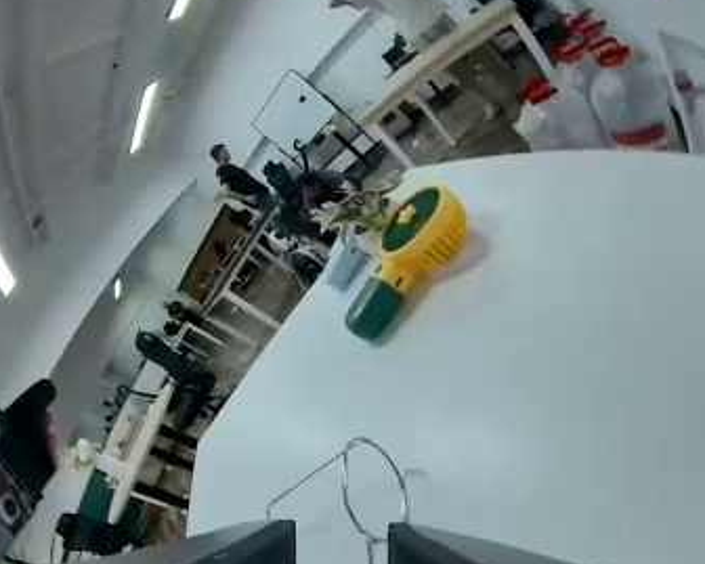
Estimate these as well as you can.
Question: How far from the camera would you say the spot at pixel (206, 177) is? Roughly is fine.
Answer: 5.78 meters

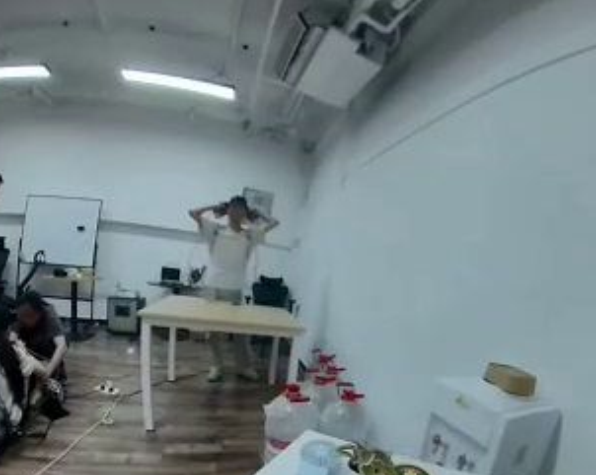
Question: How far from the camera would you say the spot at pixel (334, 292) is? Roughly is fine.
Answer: 2.81 meters

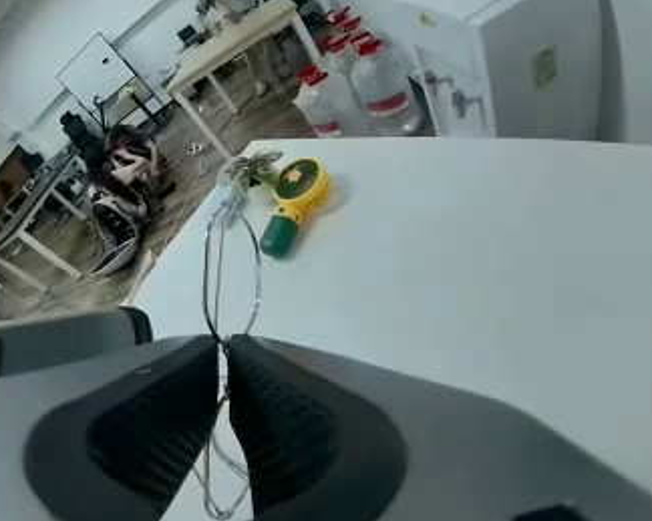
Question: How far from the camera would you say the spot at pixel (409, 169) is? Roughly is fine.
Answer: 0.39 meters

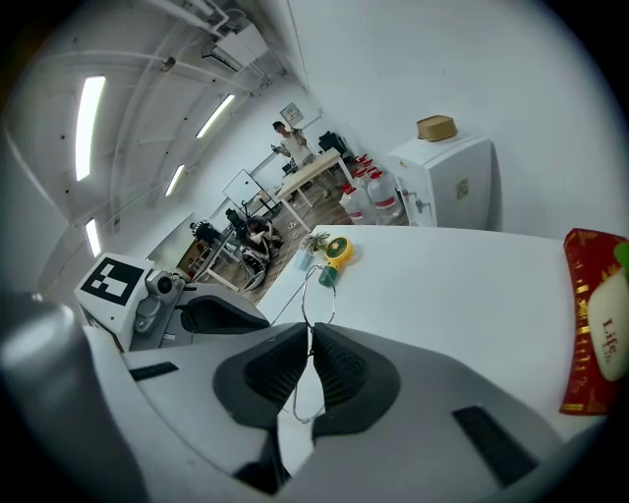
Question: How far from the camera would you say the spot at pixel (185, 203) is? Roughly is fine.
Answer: 4.74 meters

